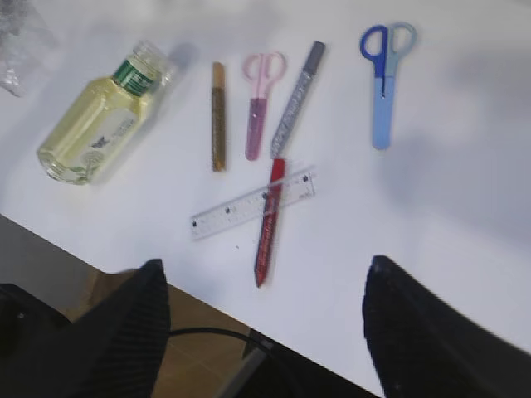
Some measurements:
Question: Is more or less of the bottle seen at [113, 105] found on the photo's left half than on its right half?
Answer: more

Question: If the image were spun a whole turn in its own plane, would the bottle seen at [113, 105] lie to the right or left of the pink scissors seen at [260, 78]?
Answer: left

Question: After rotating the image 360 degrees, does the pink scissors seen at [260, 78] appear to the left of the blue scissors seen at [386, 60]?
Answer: yes

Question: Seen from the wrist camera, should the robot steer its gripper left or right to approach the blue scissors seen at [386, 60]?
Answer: right

